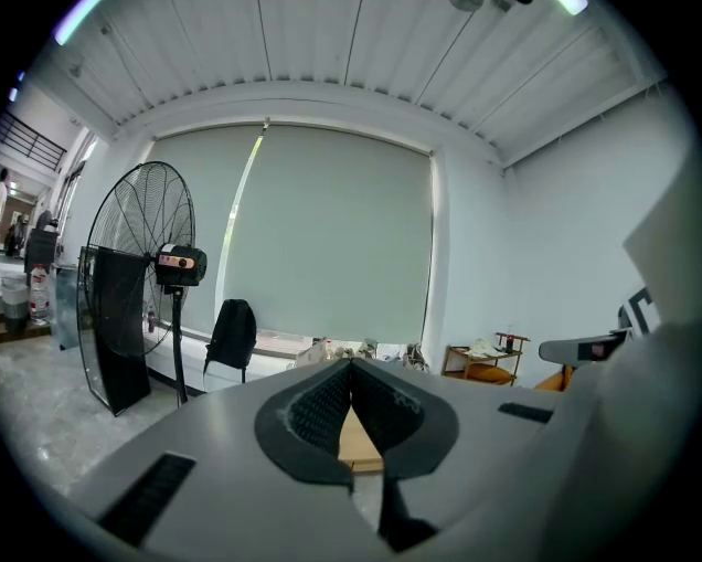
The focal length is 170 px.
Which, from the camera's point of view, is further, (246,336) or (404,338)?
(404,338)

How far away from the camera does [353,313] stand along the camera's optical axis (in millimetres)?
1268

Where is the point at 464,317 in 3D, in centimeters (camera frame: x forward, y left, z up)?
(120.3, -92.5, -29.9)

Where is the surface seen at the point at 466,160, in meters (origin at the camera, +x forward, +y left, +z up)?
(1.326, -1.223, 1.265)

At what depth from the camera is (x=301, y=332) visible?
120.3cm

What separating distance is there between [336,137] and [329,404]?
1868mm

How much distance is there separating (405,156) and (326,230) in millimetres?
1147

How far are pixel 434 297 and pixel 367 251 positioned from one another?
2.261 feet

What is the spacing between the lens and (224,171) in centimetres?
111.0

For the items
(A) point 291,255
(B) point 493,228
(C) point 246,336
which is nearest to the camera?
(C) point 246,336

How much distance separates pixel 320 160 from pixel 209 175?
1.053m

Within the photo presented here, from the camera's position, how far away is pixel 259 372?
947mm

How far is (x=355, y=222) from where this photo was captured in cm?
128.6

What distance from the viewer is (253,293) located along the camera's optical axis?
3.777 feet

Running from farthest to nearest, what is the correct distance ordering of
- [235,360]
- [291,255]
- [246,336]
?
[291,255], [246,336], [235,360]

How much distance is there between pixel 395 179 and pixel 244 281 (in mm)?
1556

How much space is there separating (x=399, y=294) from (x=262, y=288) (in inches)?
42.38

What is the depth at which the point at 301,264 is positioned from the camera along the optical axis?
121.3 cm

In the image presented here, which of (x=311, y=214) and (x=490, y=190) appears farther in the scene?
(x=490, y=190)

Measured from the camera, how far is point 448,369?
118.6 cm

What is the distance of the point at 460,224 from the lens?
124.0 cm

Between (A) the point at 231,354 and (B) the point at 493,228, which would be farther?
(B) the point at 493,228

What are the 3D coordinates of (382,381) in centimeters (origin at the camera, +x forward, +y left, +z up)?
(7.6, -1.6, -5.1)
